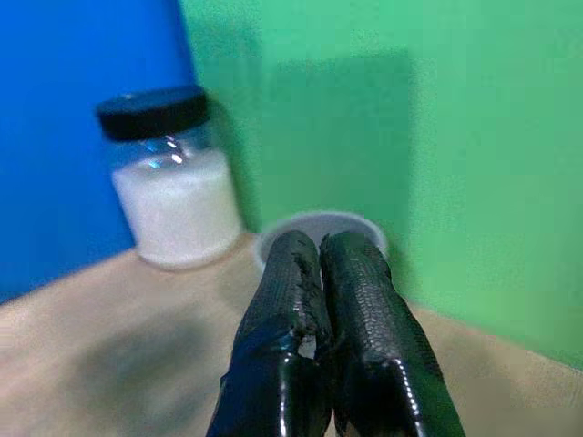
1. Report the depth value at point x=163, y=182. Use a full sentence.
The depth of point x=163, y=182 is 312 mm.
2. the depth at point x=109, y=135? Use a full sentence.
From where the picture was taken, point x=109, y=135 is about 297 mm away.
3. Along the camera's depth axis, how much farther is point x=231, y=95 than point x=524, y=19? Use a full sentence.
The depth gap between point x=524, y=19 and the farther point x=231, y=95 is 168 mm.
